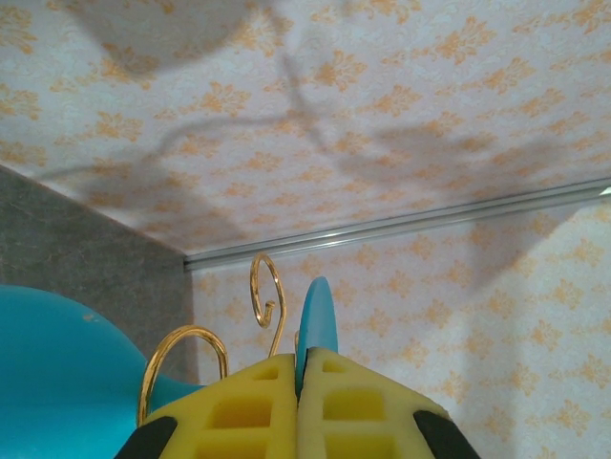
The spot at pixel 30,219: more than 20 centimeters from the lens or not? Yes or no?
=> yes
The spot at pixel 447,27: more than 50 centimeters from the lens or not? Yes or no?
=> no
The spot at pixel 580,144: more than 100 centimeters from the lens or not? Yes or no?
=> no
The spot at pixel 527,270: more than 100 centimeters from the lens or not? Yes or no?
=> no
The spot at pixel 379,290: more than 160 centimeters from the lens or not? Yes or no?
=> no
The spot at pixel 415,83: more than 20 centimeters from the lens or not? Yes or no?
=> yes
